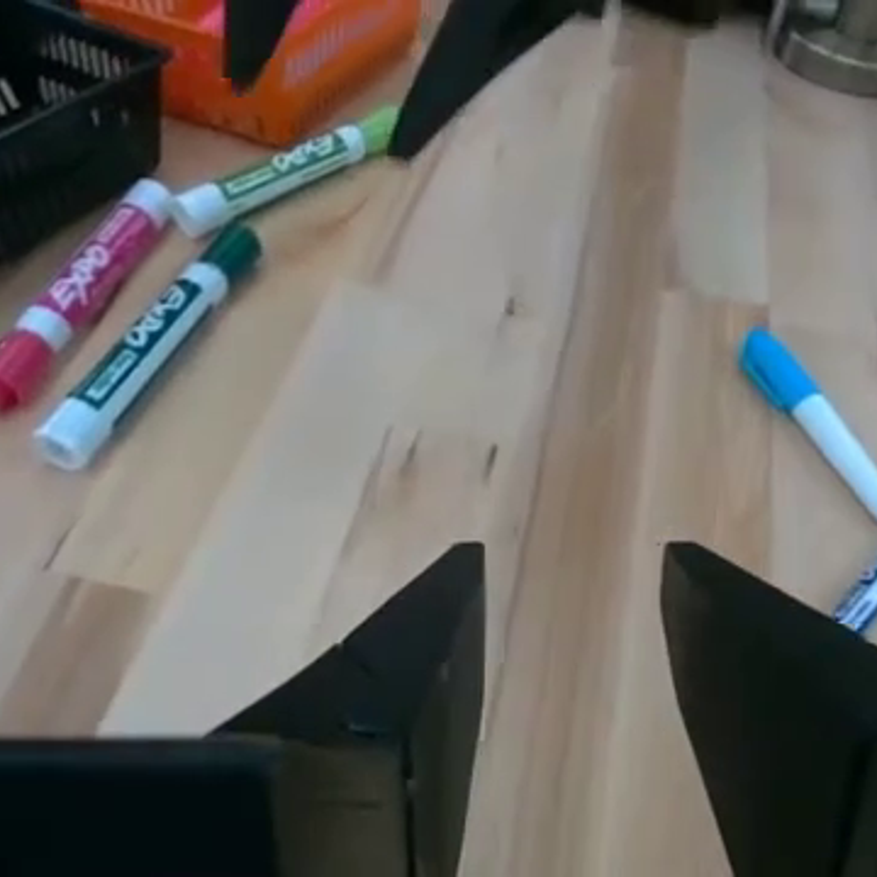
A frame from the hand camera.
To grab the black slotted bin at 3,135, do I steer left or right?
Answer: Pretty sure it's left.
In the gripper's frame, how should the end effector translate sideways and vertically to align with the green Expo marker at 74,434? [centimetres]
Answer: It's 14.7 centimetres to the left and 2.5 centimetres down in the gripper's frame.
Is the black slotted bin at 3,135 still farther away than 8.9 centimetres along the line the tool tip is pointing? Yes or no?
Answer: Yes
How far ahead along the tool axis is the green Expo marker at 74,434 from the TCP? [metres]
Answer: 0.135 metres from the fingertips.
